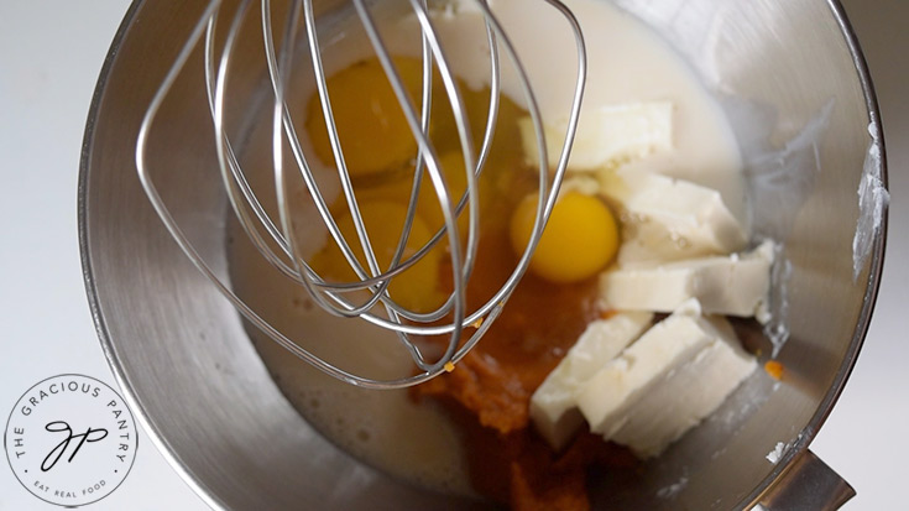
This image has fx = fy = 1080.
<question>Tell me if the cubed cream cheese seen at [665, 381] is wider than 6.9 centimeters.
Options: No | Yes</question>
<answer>No</answer>
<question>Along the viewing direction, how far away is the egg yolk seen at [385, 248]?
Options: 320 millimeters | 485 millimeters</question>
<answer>320 millimeters</answer>
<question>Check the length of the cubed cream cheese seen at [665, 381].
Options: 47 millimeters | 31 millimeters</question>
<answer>47 millimeters</answer>
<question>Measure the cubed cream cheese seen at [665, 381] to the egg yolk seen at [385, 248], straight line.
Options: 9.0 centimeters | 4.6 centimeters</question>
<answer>9.0 centimeters</answer>
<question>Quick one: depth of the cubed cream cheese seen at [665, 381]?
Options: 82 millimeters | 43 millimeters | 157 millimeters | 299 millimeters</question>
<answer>299 millimeters</answer>
